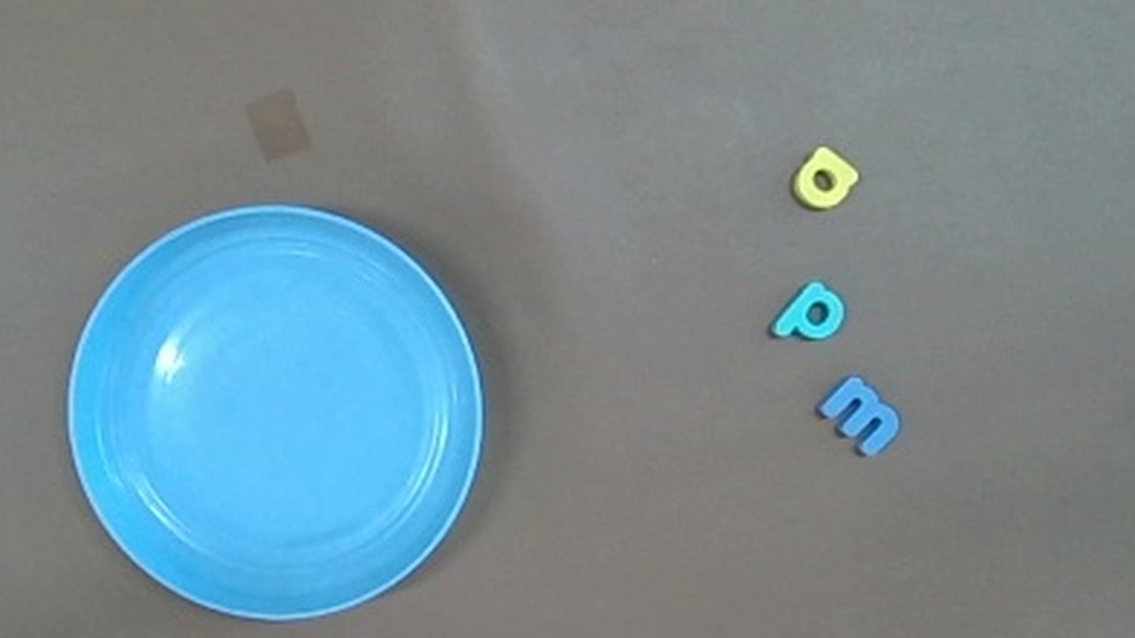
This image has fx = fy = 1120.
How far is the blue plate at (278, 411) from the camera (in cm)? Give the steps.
Real size ≈ 19.7 cm
Edges: (129, 266), (421, 558)
Size in the image = √((421 - 129)² + (558 - 266)²) = 413 px
Distance from the camera = focal length · real size / size in the image = 1120 · 19.7 / 413 = 53.4 cm
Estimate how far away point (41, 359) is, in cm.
55.6
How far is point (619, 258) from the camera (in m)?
0.55
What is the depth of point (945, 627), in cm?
56.1
